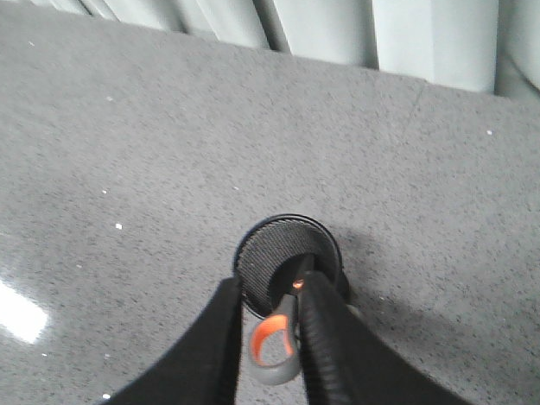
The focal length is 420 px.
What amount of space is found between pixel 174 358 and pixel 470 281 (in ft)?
1.203

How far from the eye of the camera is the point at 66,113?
2.040 ft

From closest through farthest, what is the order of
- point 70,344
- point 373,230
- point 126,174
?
point 373,230, point 70,344, point 126,174

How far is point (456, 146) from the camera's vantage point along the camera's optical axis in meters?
0.440

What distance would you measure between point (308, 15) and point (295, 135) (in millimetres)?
137

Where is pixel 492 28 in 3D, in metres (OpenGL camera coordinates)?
(0.216, 0.169, -0.409)

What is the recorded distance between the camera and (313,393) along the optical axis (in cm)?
10.4

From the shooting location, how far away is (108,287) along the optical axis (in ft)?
1.566

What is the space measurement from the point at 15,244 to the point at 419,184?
49.0 cm

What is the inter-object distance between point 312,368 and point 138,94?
1.866 ft

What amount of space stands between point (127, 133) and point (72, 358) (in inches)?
11.20

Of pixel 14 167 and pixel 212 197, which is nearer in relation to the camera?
pixel 212 197

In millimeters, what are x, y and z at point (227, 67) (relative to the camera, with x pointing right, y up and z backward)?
(-58, 184, -575)

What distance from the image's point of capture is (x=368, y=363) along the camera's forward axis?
7.2 cm

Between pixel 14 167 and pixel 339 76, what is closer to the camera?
pixel 339 76

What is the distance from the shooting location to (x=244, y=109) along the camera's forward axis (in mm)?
537

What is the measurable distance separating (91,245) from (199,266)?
0.477 ft

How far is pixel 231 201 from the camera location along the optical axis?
0.484 meters

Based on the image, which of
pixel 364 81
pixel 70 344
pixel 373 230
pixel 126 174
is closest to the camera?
pixel 373 230

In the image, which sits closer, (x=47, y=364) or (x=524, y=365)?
(x=524, y=365)

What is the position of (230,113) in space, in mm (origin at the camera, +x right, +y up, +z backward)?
(-51, 114, -540)

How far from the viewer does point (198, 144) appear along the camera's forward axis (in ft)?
1.748

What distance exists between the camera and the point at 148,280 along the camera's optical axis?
0.468 metres
